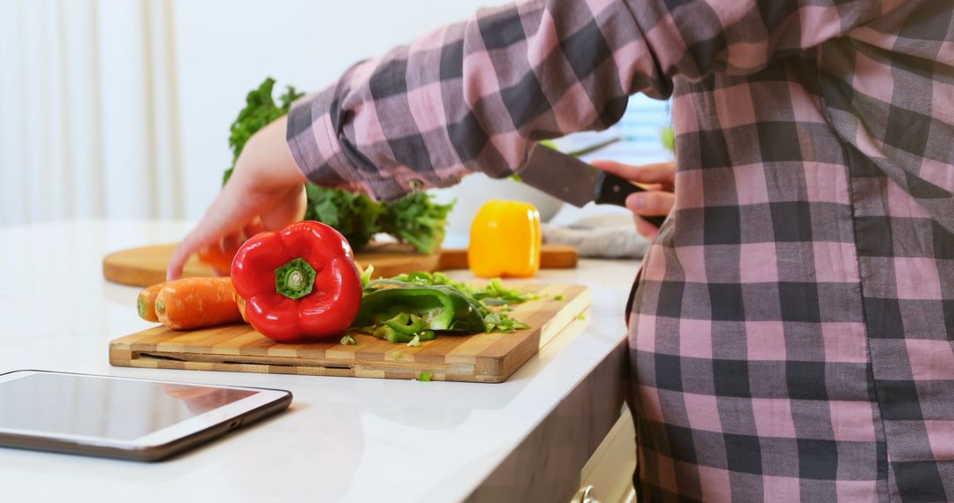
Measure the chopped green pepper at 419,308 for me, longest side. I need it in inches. 3.4
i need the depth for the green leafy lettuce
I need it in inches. 54.9
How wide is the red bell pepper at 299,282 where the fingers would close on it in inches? 3.3
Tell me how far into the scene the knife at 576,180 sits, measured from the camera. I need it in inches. 45.8
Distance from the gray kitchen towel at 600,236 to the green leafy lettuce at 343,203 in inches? 13.7
